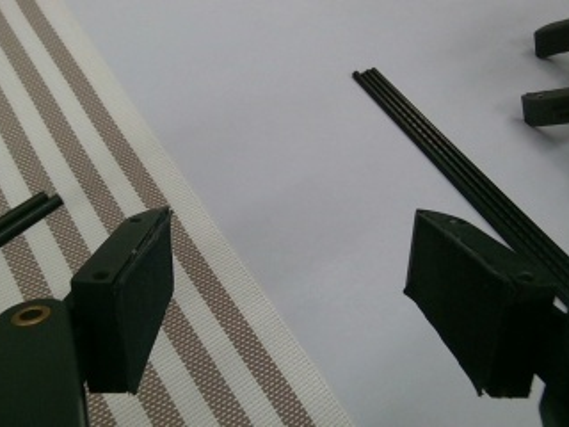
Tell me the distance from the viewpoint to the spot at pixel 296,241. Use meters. 0.21
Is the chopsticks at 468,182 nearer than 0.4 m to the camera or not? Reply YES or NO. YES.
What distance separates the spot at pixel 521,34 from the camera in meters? 0.34
